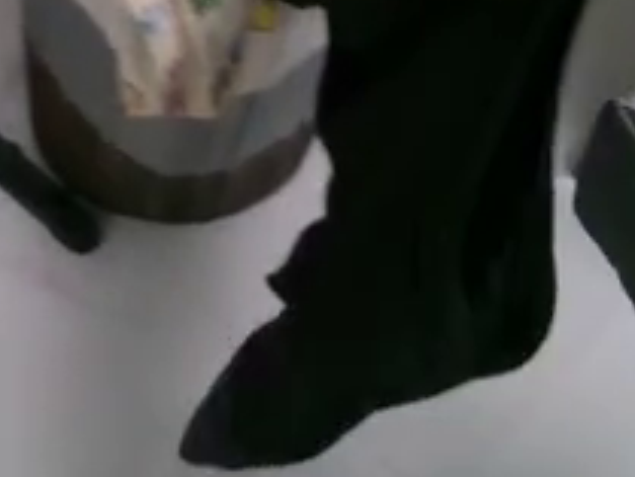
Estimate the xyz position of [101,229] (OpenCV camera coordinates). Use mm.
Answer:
(-224, -8, 1011)

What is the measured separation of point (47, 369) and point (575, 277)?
1.836 feet

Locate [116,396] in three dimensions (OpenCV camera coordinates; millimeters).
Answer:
(-189, 149, 925)

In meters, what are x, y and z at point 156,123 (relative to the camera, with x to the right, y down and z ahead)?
(-0.136, -0.097, 0.821)

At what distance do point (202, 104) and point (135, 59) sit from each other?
5.5 centimetres

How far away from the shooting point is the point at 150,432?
914 millimetres

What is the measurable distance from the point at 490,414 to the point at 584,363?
0.12m

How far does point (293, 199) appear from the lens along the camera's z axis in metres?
1.08

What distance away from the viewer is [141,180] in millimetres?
937

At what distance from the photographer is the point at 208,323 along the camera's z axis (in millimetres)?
987

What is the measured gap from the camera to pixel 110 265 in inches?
39.12

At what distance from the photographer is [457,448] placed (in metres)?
0.99

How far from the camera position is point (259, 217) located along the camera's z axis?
41.72 inches

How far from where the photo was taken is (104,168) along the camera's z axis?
3.087ft

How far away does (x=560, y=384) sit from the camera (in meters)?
1.05
